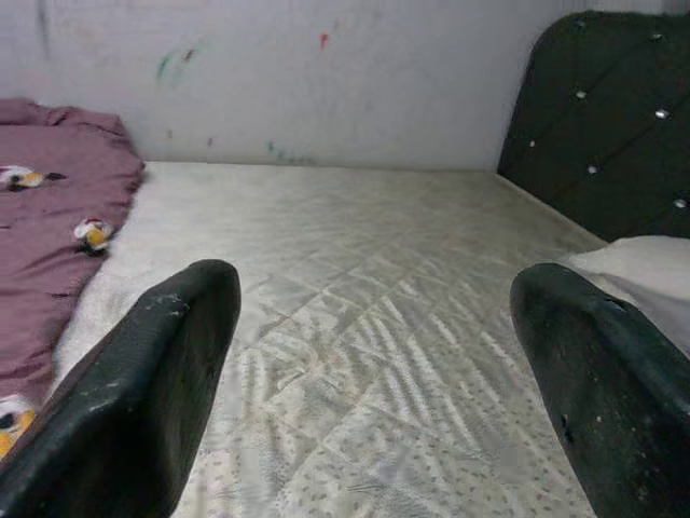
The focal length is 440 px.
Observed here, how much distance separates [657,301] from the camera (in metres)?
0.751

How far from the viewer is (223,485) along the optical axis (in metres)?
0.474

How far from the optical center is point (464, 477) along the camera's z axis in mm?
515

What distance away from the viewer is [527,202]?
4.504 feet

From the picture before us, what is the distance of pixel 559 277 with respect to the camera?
0.091 m

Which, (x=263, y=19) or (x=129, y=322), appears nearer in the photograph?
(x=129, y=322)

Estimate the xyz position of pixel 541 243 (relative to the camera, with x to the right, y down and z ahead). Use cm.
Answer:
(49.7, -3.9, 112.2)

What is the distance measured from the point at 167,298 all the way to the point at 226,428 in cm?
51.7

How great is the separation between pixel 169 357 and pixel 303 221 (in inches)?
39.30

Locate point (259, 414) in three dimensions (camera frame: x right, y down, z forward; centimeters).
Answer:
(-11.4, 19.9, 55.9)

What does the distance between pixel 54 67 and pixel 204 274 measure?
1.364 metres

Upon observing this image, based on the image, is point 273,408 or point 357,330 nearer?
point 273,408

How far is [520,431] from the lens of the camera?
0.586 metres

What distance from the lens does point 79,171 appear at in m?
1.034

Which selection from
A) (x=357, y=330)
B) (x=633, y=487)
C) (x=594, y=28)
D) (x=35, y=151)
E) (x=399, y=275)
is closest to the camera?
(x=633, y=487)

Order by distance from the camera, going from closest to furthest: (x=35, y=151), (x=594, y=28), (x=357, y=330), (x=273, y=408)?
(x=273, y=408)
(x=357, y=330)
(x=35, y=151)
(x=594, y=28)

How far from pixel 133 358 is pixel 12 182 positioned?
115.1 centimetres

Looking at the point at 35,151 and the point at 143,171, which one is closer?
the point at 35,151

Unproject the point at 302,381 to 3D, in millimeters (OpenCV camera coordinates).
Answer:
(-64, 173, 616)

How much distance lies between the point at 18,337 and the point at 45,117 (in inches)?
31.49

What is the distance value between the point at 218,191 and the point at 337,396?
2.401ft

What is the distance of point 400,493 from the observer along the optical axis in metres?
0.489

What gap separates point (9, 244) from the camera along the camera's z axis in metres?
0.768
